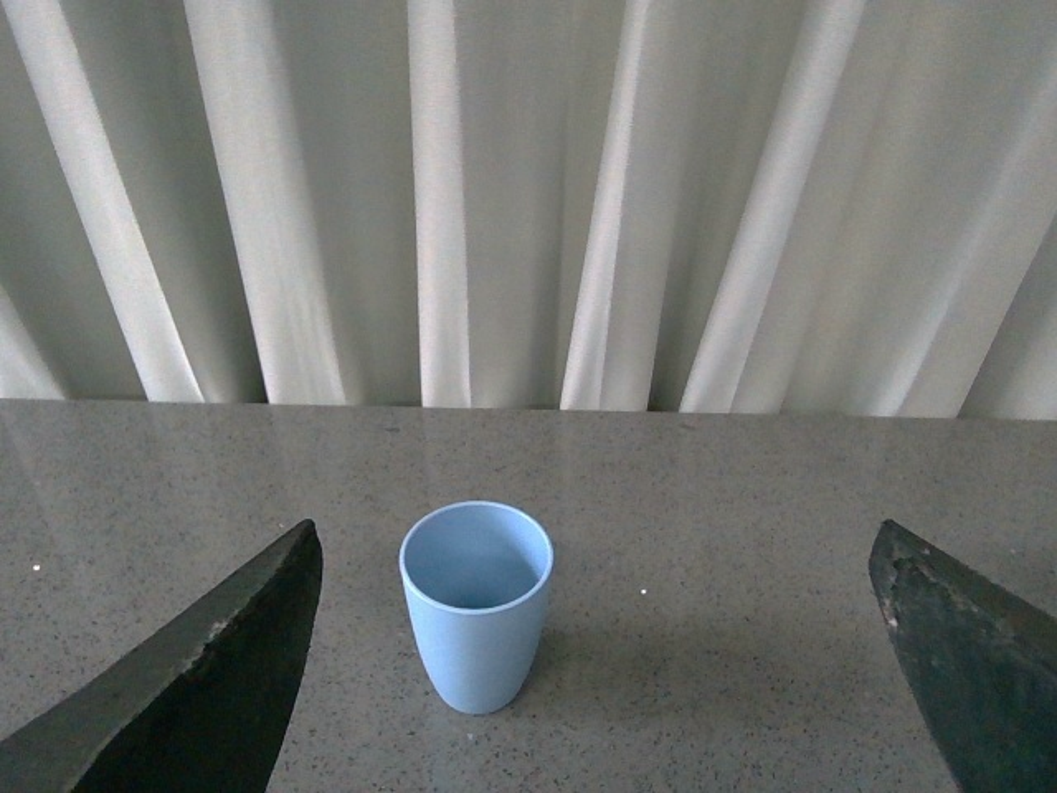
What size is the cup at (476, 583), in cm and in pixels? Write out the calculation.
Real size: about 11.9 cm
Edges: (476, 501), (476, 714)
Size in the image = 714 - 501 = 213 px
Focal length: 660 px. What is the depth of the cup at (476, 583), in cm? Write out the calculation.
Distance = focal length * real size / size in the image = 660 * 11.9 / 213 = 36.9 cm
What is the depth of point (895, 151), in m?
0.530
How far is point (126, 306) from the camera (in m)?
0.592
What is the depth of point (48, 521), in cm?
50.7
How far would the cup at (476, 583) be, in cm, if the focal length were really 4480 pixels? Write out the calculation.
Distance = focal length * real size / size in the image = 4480 * 11.9 / 213 = 250.3 cm
